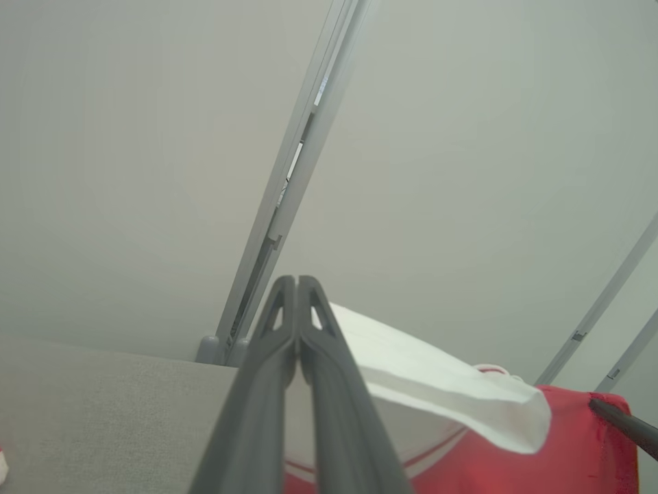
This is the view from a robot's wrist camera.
Query: Taking 37 centimetres as the threshold, is the spot at x=33, y=284 beyond it from the camera? (Y/N)
Result: Y
Query: Tell me the distance from the camera to the spot at x=362, y=79. Tell me briefly.
Result: That's 62.6 centimetres.
Query: Tell me how far into the scene the spot at x=491, y=91 sits, measured from the camera. Tell me briefly.
Result: About 70.7 centimetres from the camera.
Query: How far back from the lens is the spot at x=129, y=298? Tell me briefly.
Result: The depth is 61.9 centimetres.
Query: For the spot at x=354, y=232 and the spot at x=264, y=106, which is farther from the camera? Tell me briefly.
Result: The spot at x=354, y=232, I'd say.
Query: how far away is the spot at x=173, y=348 from the camera in this shot
Tell me briefly.
Result: Depth: 68.8 centimetres.
Query: how far between the spot at x=491, y=91 and the spot at x=33, y=284
Tell me briefly.
Result: Estimated: 95.1 centimetres.
Query: distance from the spot at x=173, y=348 to the spot at x=362, y=79? Tell me briefly.
Result: That's roughly 65.6 centimetres.
